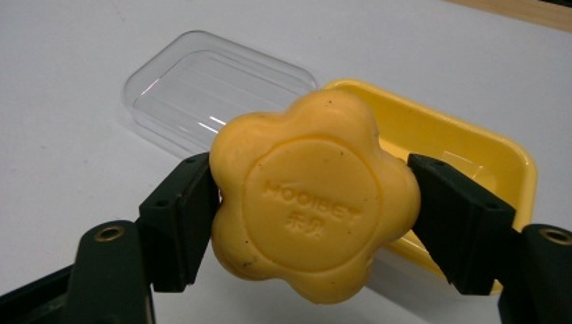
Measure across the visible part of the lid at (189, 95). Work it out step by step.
True size ≈ 12.2 cm
Endpoints: (134, 125), (265, 55)
Size in pixels = √((265 − 134)² + (125 − 55)²) = 149 px
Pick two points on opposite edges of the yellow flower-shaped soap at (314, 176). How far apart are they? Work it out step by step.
True size ≈ 5.6 cm
Endpoints: (313, 92), (317, 303)
Size in pixels = √((317 − 313)² + (303 − 92)²) = 211 px
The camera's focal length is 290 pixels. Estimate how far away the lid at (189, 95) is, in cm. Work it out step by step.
Depth = focal length × true size ÷ size in pixels = 290 × 12.2 ÷ 149 = 23.7 cm
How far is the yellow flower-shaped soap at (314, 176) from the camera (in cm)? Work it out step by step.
Depth = focal length × true size ÷ size in pixels = 290 × 5.6 ÷ 211 = 7.7 cm
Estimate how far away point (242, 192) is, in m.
0.076
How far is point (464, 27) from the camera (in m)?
0.283
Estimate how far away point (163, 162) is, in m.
0.201
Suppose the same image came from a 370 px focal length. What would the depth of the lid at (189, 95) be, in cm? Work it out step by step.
Depth = focal length × true size ÷ size in pixels = 370 × 12.2 ÷ 149 = 30.3 cm
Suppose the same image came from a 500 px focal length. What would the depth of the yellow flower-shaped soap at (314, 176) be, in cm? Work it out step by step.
Depth = focal length × true size ÷ size in pixels = 500 × 5.6 ÷ 211 = 13.3 cm
